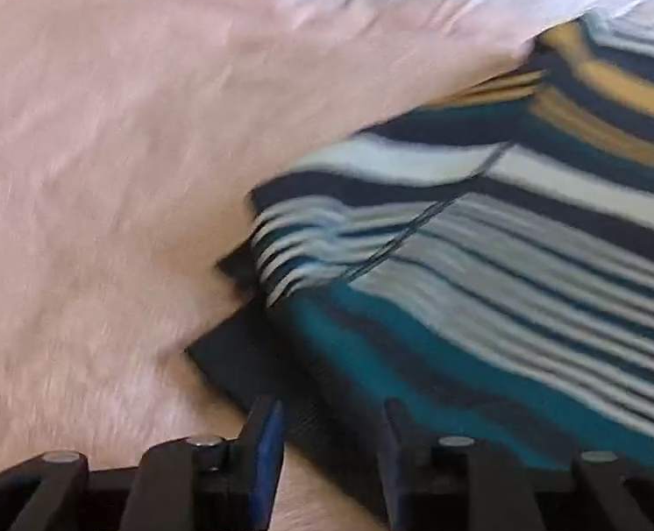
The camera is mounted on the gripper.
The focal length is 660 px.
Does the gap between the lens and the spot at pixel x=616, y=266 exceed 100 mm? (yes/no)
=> yes
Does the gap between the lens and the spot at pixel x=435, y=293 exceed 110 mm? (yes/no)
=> yes
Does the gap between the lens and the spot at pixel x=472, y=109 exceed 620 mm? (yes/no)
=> no
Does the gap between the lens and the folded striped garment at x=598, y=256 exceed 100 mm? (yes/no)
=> yes
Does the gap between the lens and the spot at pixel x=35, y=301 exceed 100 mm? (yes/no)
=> yes
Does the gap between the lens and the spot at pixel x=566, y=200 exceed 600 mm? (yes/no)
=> no
